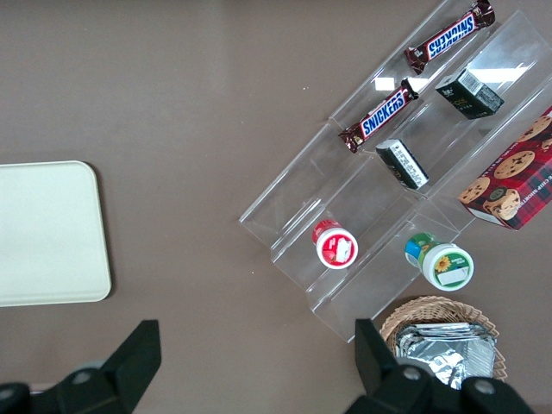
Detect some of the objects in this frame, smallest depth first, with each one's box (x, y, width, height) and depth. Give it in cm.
- white green lidded container: [405, 233, 69, 59], 38.2 cm
- white green lidded container: [312, 219, 46, 50], 39.9 cm
- small black box: [436, 69, 68, 50], 43.4 cm
- small black box: [375, 140, 54, 50], 43.9 cm
- chocolate bar: [339, 79, 79, 74], 49.2 cm
- clear plastic organizer: [240, 12, 312, 329], 59.6 cm
- wicker basket: [380, 297, 127, 84], 61.0 cm

